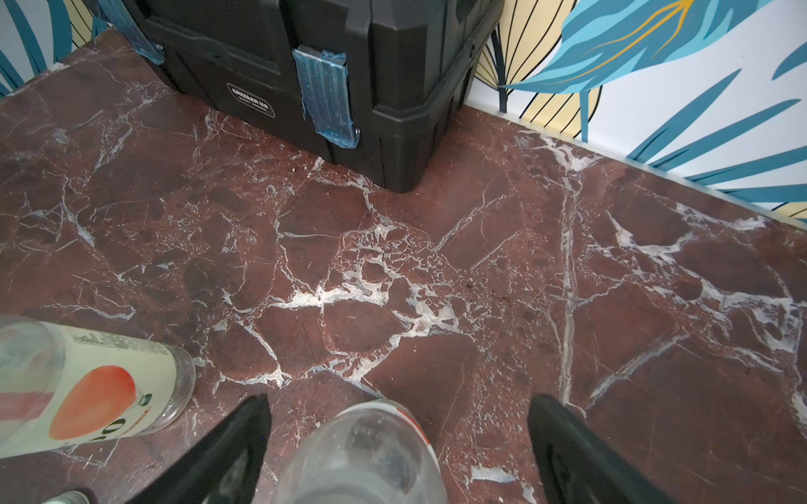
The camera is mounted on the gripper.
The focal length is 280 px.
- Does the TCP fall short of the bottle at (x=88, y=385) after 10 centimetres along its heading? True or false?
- False.
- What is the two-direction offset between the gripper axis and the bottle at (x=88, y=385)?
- Move 17.7 centimetres left and 5.0 centimetres down.
